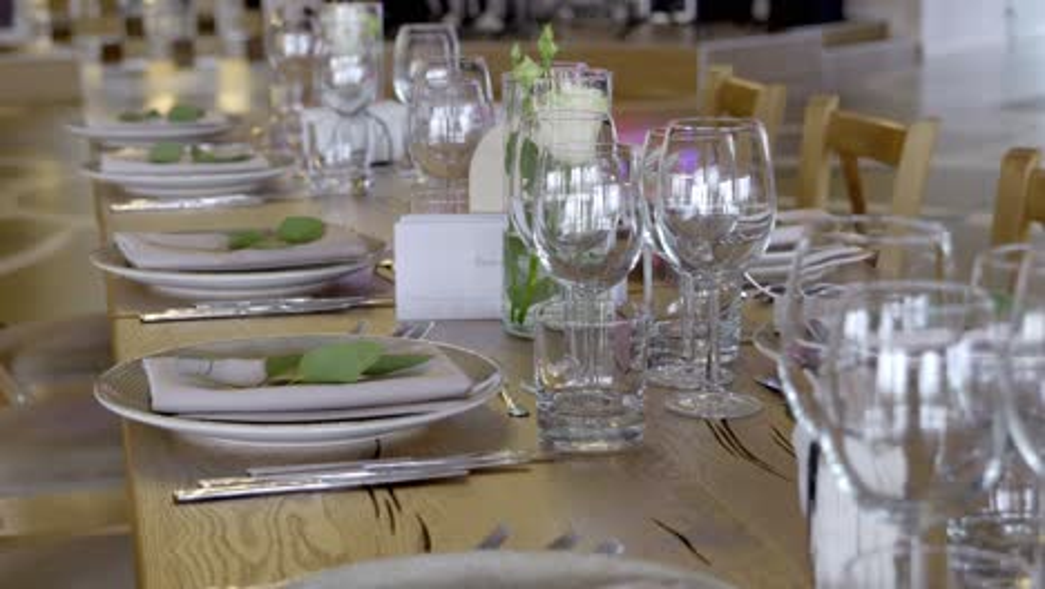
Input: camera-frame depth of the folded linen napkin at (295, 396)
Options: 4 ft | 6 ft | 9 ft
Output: 6 ft
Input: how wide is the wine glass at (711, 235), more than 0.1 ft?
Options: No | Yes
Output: Yes
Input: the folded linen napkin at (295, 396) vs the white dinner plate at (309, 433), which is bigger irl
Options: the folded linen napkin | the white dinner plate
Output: the white dinner plate
